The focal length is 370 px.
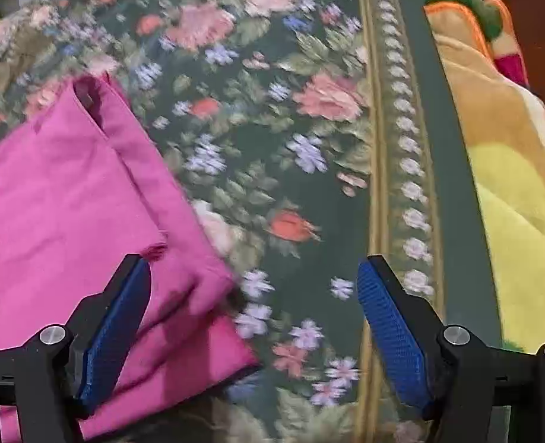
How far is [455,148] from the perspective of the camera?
8.05 inches

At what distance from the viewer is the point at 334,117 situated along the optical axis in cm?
22.6

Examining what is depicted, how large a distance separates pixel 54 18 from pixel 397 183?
68.2 centimetres

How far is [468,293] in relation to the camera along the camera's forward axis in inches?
6.15

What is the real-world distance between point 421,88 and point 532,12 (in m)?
1.536

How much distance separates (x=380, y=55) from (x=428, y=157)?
0.106 metres

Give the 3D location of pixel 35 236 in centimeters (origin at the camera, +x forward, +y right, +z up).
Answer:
(17.1, -12.8, -1.2)

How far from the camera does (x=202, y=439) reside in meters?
0.124

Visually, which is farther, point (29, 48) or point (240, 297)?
point (29, 48)

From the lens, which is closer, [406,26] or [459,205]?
[459,205]

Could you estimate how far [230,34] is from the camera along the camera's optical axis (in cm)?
29.2

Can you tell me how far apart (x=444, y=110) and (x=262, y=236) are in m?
0.150

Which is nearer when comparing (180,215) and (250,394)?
(250,394)

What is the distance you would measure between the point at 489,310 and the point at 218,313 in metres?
0.123

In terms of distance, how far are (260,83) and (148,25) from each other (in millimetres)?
170

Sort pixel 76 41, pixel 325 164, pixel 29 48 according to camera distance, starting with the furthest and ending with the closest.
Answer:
pixel 29 48 → pixel 76 41 → pixel 325 164

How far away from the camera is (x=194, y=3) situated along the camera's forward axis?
30.8 cm

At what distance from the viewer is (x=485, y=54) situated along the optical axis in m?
0.274

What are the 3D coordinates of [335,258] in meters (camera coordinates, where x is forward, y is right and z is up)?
(0.178, 0.031, -0.018)

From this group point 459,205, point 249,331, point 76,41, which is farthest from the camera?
point 76,41

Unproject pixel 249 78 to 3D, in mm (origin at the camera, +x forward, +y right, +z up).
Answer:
(260, -17, 106)

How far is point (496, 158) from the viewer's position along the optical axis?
0.671 feet

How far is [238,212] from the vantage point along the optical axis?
0.627 feet
